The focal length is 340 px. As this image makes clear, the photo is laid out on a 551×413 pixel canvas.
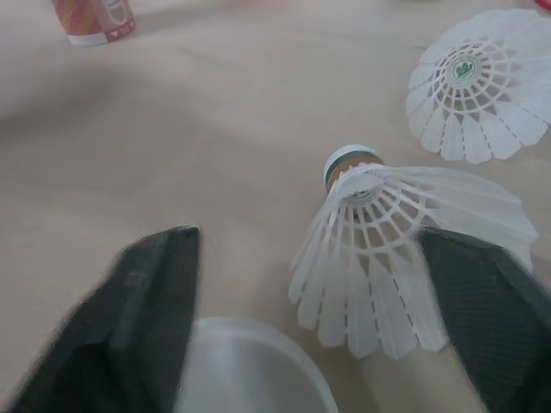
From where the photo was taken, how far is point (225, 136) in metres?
0.20

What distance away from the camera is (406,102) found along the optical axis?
0.640 ft

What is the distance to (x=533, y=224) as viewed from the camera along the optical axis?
0.13 meters

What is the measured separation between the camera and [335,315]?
0.377 ft

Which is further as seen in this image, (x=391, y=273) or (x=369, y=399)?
(x=391, y=273)

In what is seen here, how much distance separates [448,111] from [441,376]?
0.14m

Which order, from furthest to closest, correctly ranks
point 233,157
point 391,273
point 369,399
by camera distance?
1. point 233,157
2. point 391,273
3. point 369,399

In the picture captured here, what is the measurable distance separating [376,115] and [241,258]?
116mm

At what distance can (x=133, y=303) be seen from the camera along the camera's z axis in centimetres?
6.0

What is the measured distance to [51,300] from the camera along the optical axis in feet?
0.43

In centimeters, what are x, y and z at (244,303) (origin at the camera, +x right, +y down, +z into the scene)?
(-1.1, 3.4, 12.2)

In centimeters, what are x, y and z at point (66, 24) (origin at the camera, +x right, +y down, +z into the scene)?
(-19.6, -17.1, 31.5)

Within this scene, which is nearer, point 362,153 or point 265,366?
point 265,366

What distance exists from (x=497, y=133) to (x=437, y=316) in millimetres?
108

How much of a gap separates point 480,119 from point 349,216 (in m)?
0.10

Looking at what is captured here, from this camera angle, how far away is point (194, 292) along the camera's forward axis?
0.09m

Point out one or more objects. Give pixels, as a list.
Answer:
- clear round lid (250, 371)

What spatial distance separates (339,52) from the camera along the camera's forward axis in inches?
10.22
